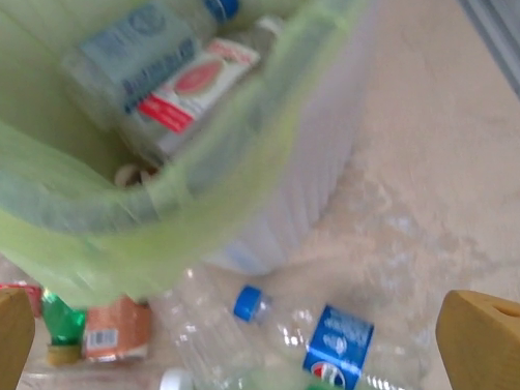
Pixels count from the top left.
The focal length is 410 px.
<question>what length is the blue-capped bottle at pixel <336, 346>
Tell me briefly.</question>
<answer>I'd guess 15.5 cm.</answer>
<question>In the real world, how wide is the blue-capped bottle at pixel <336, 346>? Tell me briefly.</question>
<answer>5.4 cm, roughly.</answer>
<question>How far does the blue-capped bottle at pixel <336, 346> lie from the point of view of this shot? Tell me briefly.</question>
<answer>Its depth is about 31.3 cm.</answer>
